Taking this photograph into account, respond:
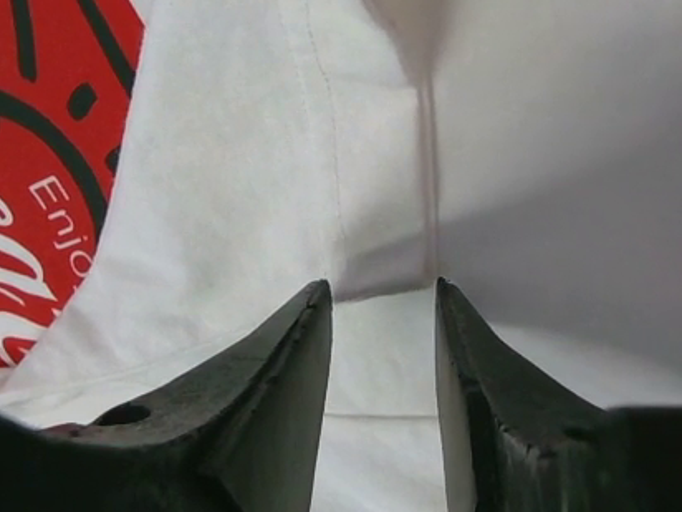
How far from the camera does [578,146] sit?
12.6 cm

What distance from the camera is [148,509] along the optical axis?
5.3 cm

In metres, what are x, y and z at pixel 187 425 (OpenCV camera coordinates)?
(-0.017, 0.019, 0.074)

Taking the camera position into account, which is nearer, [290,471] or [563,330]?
[290,471]

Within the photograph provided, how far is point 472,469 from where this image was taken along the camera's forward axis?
0.241ft

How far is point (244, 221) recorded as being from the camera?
17.1 cm

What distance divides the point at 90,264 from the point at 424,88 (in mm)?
125

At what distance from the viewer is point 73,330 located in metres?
0.221

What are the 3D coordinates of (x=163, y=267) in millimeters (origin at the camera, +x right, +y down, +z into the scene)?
(-50, 3, 189)

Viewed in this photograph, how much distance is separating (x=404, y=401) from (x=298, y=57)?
9.3cm

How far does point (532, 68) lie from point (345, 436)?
0.387 feet

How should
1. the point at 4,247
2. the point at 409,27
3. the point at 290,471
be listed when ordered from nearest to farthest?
the point at 290,471 < the point at 409,27 < the point at 4,247

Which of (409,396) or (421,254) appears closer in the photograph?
(421,254)

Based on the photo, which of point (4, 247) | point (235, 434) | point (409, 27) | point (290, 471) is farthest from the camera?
point (4, 247)

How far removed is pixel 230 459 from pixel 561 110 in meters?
0.092

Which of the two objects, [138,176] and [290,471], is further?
[138,176]

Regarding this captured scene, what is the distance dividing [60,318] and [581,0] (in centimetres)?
18.7

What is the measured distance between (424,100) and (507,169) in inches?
0.91

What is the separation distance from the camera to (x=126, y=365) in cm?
21.6

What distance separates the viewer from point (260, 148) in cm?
15.9

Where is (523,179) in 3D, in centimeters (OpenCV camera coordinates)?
(3.9, -1.6, 13.5)

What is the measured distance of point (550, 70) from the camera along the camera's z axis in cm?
12.2

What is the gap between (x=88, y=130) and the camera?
0.601ft
